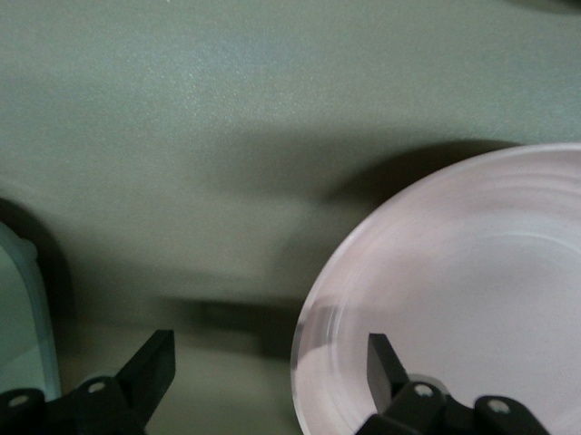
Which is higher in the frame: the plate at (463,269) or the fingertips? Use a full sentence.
In the frame, the plate at (463,269) appears higher than the fingertips.
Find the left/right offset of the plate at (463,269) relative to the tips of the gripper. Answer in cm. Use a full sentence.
Compared with the fingertips, the plate at (463,269) sits off to the side by 8.9 centimetres to the right.
